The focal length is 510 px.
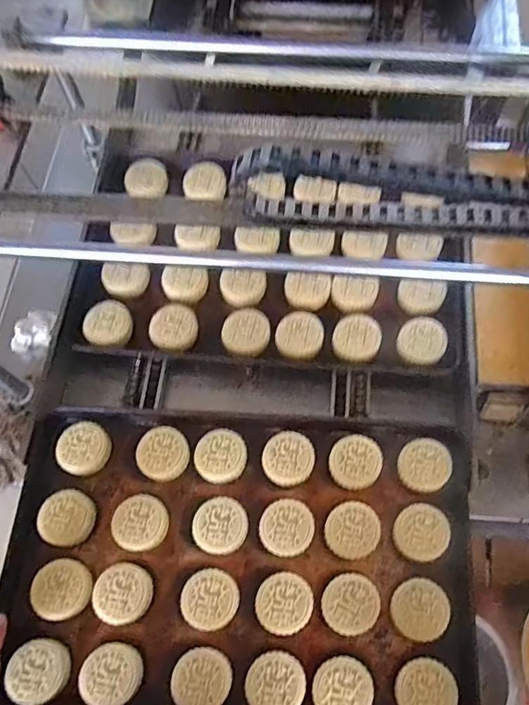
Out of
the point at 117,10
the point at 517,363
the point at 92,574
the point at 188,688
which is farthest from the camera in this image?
the point at 117,10

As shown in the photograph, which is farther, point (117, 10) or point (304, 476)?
point (117, 10)

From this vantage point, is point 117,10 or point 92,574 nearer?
point 92,574

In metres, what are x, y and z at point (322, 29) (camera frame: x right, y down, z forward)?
(0.133, -0.687, 1.235)

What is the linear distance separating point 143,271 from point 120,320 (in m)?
0.096

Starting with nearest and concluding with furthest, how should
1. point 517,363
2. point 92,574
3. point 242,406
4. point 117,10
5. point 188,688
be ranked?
point 188,688 < point 92,574 < point 517,363 < point 242,406 < point 117,10

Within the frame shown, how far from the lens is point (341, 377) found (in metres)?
0.774

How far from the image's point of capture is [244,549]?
65.5 cm

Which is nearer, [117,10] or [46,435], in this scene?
[46,435]

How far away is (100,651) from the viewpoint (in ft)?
1.934

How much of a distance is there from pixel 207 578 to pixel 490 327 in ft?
1.709

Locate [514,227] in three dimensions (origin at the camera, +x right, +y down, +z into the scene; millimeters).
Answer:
(301, -146, 627)

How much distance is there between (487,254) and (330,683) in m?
0.643

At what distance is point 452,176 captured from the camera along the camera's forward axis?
0.570 meters

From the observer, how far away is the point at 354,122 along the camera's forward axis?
0.720 m

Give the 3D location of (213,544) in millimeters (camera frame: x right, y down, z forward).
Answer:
(-67, 252, 642)

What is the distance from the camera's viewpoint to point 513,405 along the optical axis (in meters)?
0.712

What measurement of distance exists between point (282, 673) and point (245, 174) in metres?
0.572

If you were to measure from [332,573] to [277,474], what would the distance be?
0.150 meters

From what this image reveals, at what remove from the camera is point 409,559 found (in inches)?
24.55

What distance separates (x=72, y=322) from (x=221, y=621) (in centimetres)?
49.7

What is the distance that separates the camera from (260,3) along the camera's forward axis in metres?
1.247

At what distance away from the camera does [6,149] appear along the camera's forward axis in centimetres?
76.3
